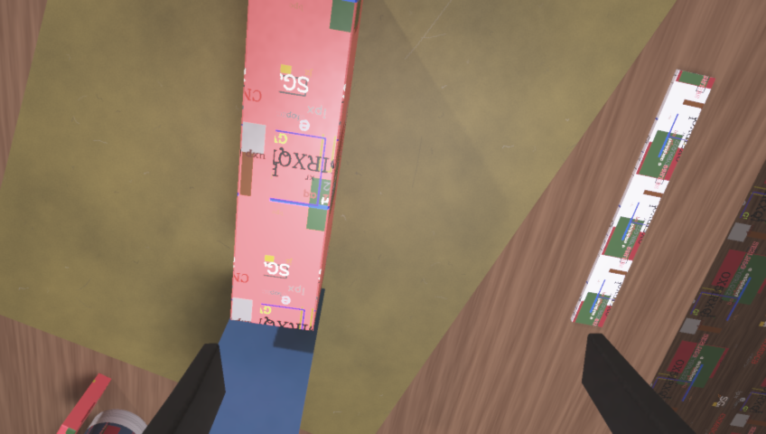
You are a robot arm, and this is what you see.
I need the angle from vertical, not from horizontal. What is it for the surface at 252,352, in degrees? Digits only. 0
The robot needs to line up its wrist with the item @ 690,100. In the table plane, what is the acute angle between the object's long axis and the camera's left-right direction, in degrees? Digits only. 78
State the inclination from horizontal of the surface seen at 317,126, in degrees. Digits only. 0
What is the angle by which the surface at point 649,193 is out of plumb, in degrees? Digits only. 90
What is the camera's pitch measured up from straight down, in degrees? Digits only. 24
